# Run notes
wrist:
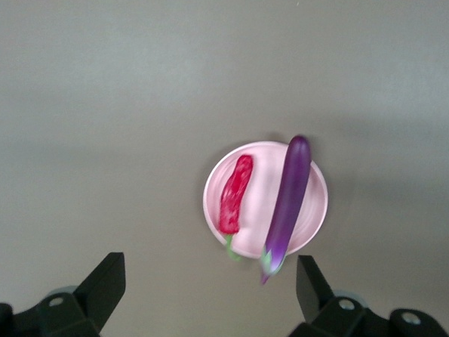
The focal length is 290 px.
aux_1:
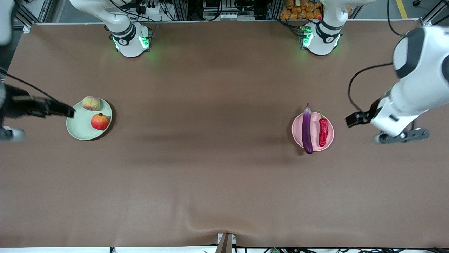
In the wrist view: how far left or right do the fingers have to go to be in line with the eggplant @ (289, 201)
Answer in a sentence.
It comes to 9.8 cm to the right.

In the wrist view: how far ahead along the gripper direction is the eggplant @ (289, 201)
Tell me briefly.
About 26.7 cm.

